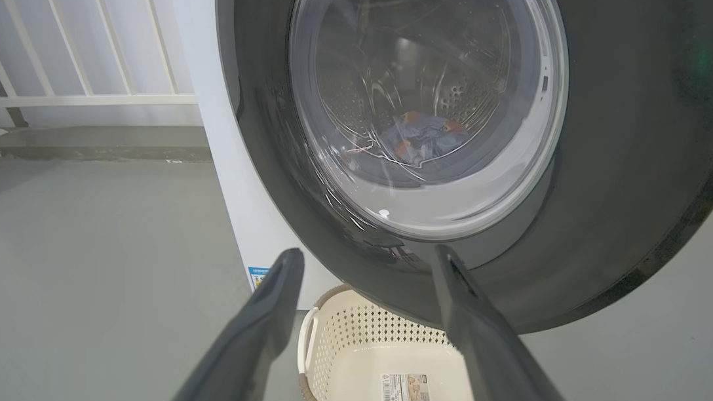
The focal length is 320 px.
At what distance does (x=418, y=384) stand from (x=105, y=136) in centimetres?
129.5

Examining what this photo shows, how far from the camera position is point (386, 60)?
0.398 meters

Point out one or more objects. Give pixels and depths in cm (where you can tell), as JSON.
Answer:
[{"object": "door", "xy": [614, 133]}, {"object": "basket", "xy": [379, 327], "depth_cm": 55.8}]

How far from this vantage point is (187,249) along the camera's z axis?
0.779 m

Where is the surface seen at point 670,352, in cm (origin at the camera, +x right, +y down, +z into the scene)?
(54.6, 26.7, 49.8)

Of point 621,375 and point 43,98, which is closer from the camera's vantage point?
point 621,375

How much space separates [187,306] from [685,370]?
0.900m

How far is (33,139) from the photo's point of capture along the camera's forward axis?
1.163 metres

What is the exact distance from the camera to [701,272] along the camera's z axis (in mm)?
648

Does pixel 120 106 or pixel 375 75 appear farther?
pixel 120 106

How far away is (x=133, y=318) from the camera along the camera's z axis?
2.038 ft

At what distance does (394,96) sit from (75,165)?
1.281 meters

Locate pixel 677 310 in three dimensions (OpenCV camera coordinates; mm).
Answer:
(637, 219, 569)

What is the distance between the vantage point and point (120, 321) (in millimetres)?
618

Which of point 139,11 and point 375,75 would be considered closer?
point 375,75

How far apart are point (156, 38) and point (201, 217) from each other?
598 mm

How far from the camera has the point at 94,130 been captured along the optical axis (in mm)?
1206

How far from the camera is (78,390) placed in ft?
1.683
